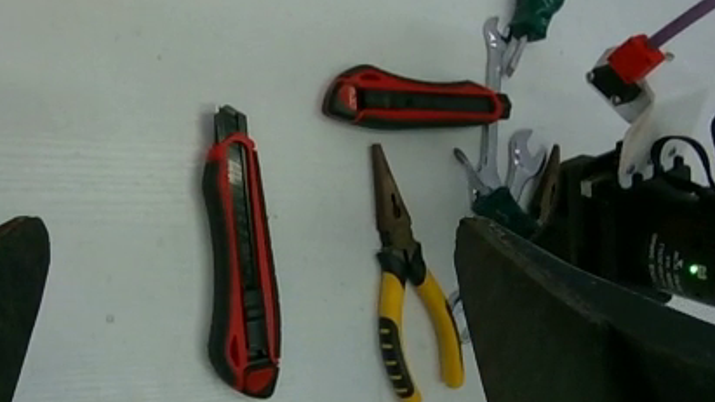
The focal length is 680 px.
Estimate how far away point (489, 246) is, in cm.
12.7
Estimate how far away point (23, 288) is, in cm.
13.6
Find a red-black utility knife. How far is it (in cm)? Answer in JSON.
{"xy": [244, 277], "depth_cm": 36.6}
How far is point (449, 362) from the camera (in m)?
0.435
